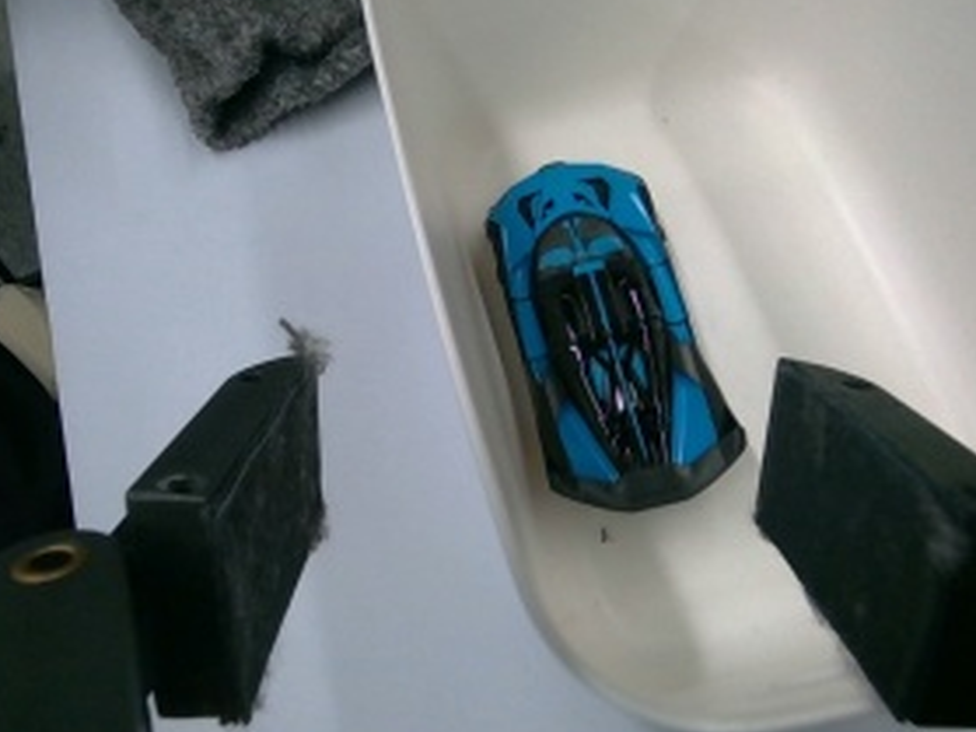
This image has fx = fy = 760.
is a 10 cm opening between the fingers too small for the small blue toy car? Return a boolean.

false

To get to the small blue toy car in this view, which way must the tub @ (949, 194) slide, left or right?

left

Toward which side of the image, left or right, must the grey cloth @ (236, 19) move to be horizontally centred?

right

vertically in the picture, does the small blue toy car go down or up to reach the grey cloth @ (236, 19)?

up

On the screen, to get to the grey cloth @ (236, 19), which vertical direction does the tub @ (949, 194) need to take?

up

